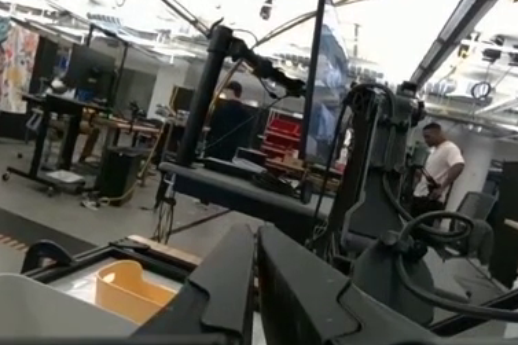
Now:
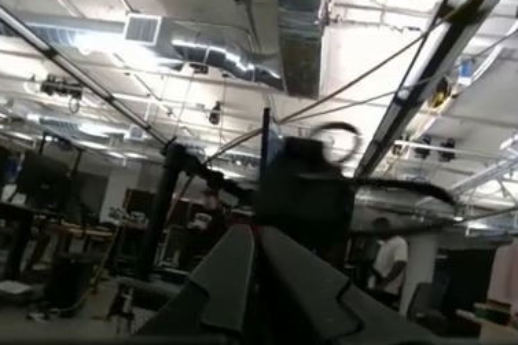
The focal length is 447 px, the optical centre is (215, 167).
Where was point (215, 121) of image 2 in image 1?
[265, 16]
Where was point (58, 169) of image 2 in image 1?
[105, 63]
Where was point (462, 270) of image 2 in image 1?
[516, 182]
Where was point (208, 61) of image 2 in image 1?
out of view
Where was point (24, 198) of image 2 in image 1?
[73, 92]
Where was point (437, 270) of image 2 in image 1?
[489, 181]
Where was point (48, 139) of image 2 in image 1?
[95, 34]
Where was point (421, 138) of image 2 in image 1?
[492, 38]
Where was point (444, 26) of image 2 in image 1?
out of view
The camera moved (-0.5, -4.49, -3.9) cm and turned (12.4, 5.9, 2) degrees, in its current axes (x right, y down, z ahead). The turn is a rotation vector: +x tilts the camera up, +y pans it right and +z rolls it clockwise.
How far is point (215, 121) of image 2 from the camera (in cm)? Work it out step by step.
Match in image 1: (265, 16)
Lens distortion: small
Corrected for the turn = (265, 16) rotated by (-12.4, -5.9, -2) degrees = (214, 118)
Disparity in y = 118 − 121 = -3 px, too small to triangulate
Depth by eye ≈ 533.1 cm
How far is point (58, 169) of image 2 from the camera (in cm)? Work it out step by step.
Match in image 1: (105, 63)
Lens distortion: small
Corrected for the turn = (105, 63) rotated by (-12.4, -5.9, -2) degrees = (56, 165)
Disparity in y = 165 − 169 = -4 px, too small to triangulate
Depth by eye ≈ 474.2 cm
